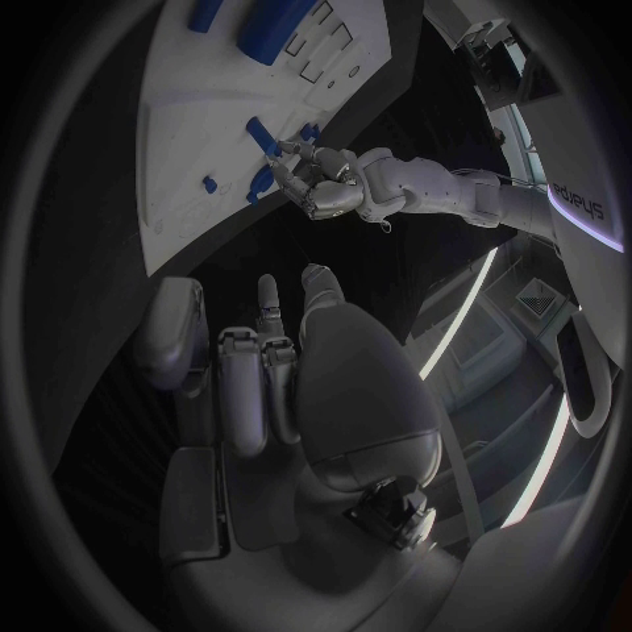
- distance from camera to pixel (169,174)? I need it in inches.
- The depth is 4.1 inches.
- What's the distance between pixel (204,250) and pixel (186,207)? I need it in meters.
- About 0.203 meters.
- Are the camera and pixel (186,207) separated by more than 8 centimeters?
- yes
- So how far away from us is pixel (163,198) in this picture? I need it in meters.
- Around 0.116 meters.
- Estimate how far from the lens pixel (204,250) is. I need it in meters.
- Its depth is about 0.347 meters.
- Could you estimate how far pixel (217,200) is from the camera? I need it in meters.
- 0.228 meters from the camera.
